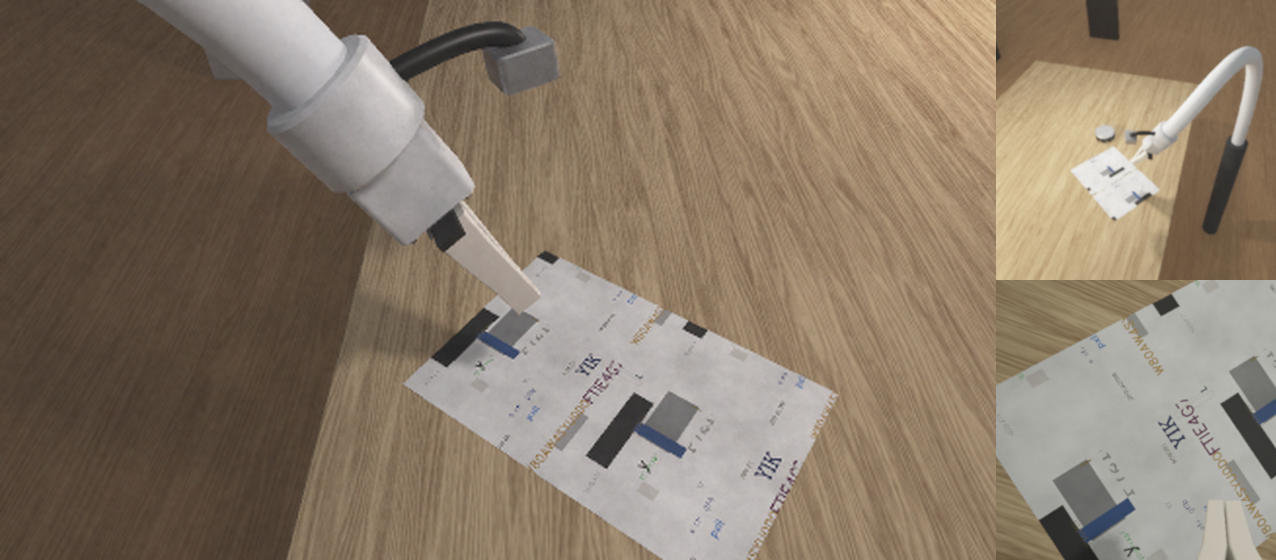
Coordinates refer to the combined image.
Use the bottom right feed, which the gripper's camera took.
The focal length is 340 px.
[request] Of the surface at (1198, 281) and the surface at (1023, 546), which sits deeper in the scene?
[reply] the surface at (1198, 281)
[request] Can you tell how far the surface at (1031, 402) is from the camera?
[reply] around 0.272 meters
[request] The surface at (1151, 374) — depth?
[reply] around 0.278 meters
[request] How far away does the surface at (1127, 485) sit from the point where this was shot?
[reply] around 0.259 meters
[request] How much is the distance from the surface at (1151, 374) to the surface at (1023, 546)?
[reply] around 0.156 meters
